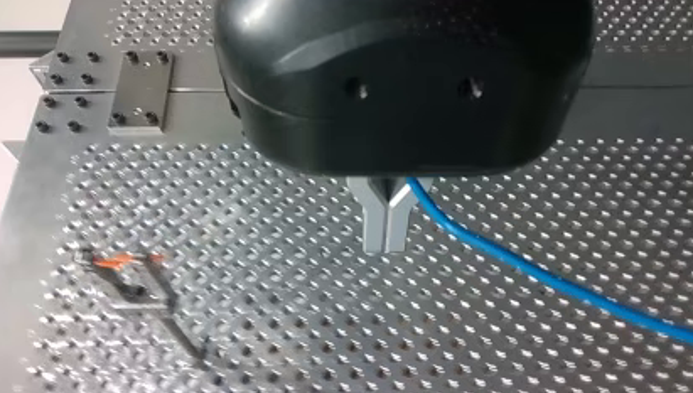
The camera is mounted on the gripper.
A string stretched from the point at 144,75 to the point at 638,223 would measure 48.7 centimetres.
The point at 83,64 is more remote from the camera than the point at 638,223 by 7.6 centimetres.
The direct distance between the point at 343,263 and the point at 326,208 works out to 5.5 centimetres.
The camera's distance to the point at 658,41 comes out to 57.3 centimetres.
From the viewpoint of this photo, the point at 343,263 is 42.2 centimetres away.
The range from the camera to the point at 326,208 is 45.0 centimetres.
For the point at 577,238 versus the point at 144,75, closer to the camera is the point at 577,238.
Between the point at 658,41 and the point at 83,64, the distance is 61.6 centimetres.
